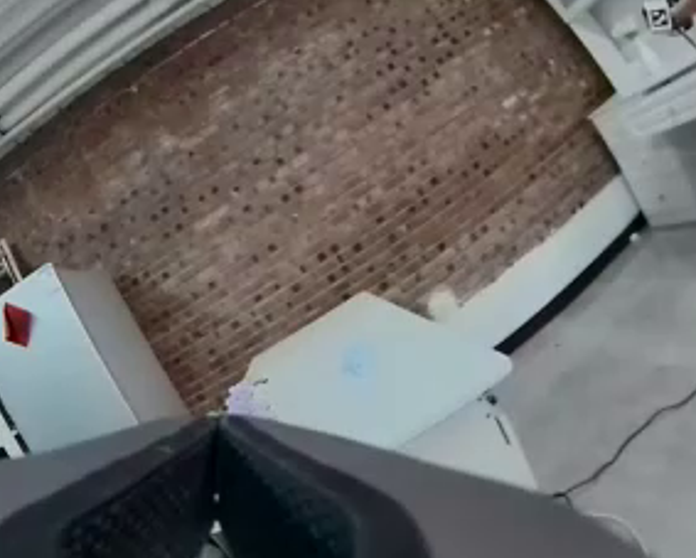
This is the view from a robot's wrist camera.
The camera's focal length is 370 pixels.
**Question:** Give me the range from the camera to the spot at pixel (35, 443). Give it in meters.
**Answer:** 1.1

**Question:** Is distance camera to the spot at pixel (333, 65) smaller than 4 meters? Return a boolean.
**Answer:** True

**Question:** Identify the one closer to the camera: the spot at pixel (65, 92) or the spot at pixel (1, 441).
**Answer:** spot at pixel (1, 441)

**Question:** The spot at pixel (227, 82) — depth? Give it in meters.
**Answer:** 1.8

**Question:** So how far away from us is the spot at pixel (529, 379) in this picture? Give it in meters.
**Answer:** 1.9

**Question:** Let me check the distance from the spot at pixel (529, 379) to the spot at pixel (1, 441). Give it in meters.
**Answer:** 2.4

